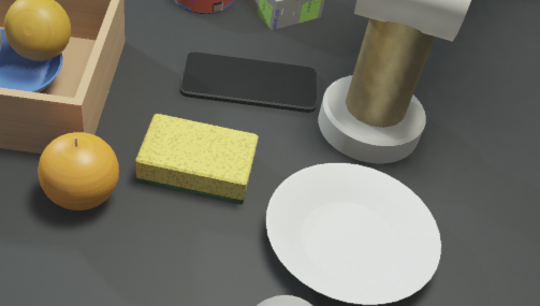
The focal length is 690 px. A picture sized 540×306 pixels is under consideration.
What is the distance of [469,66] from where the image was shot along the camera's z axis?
0.90 metres

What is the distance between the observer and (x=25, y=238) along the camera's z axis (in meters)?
0.62

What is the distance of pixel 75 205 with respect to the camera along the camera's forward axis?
0.62 m

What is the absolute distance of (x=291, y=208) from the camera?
674 millimetres

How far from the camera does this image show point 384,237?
675 mm

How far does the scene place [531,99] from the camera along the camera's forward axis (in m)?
0.87

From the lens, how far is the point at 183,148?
0.68m

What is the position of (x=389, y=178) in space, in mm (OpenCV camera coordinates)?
(121, 27, 706)

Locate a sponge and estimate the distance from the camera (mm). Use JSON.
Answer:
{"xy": [196, 158], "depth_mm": 674}

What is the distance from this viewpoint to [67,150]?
612mm

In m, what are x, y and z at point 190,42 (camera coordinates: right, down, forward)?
(-0.099, -0.136, 0.854)
